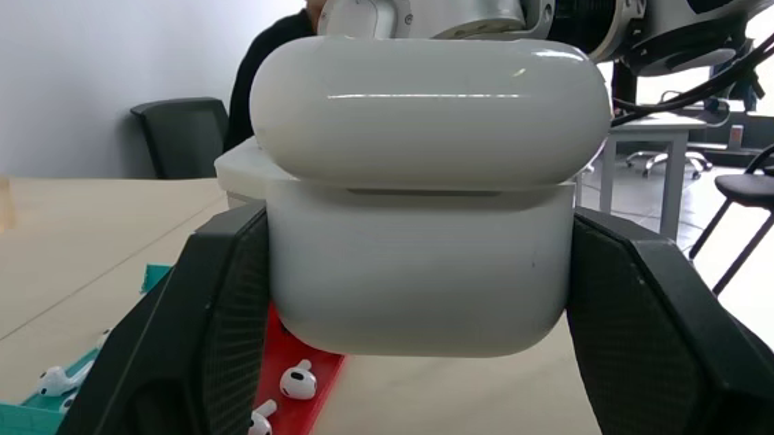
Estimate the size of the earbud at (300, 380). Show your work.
Physical size ≈ 1.9 cm
Opposite edges: (280, 387), (314, 377)
Size in pixels = √((314 - 280)² + (387 - 377)²) = 35 px
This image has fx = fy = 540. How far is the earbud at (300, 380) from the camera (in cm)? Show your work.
Depth = focal length × physical size / size in pixels = 540 × 1.9 / 35 = 29.3 cm
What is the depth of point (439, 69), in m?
0.078
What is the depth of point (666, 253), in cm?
7.4
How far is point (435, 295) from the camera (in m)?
0.084
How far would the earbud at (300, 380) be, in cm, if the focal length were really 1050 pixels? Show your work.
Depth = focal length × physical size / size in pixels = 1050 × 1.9 / 35 = 57.0 cm
